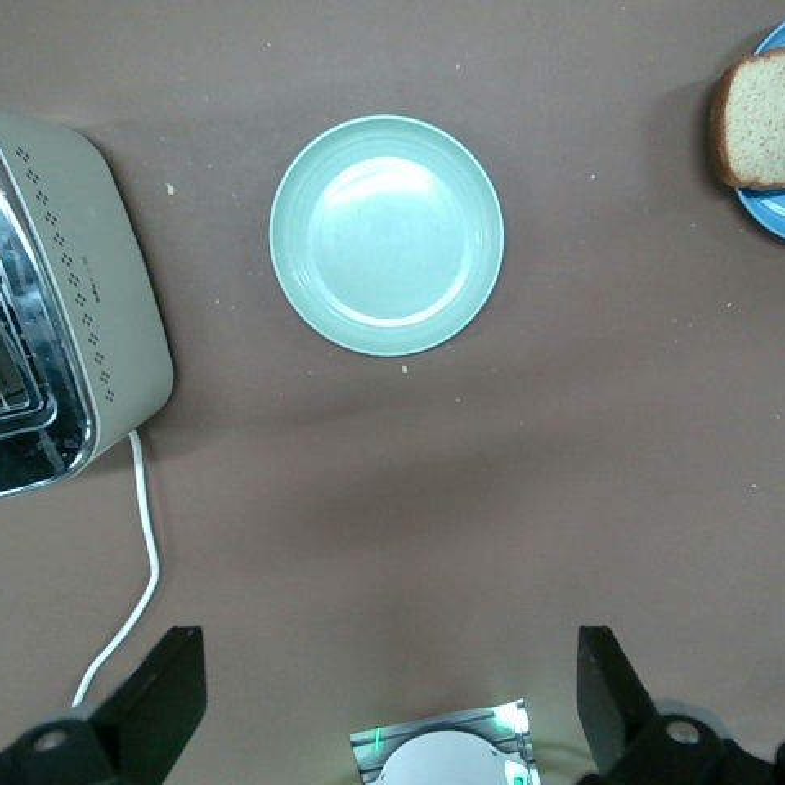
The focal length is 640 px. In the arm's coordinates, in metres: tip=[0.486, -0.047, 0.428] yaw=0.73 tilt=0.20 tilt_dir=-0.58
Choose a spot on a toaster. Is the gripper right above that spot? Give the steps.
Toaster: at (33, 314)
Spot straight below the gripper: (396, 338)
Error right in the picture ~ -0.217 m
Error up in the picture ~ 0.055 m
Picture right, in the arm's axes = (cos(yaw), sin(yaw)) = (cos(0.73), sin(0.73)) = (0.745, 0.667)
Picture up, in the arm's axes = (-sin(yaw), cos(yaw)) = (-0.667, 0.745)
Move = error right * picture right + error up * picture up = -0.217 * (0.745, 0.667) + 0.055 * (-0.667, 0.745) = (-0.198, -0.104) m
Goal = tip + move = (0.486, -0.047) + (-0.198, -0.104) = (0.288, -0.151) m
Distance to move = sqrt((-0.198)**2 + (-0.104)**2) = 0.224 m
Lined up (within 0.02 m)? 0.224 >= 0.02, so no
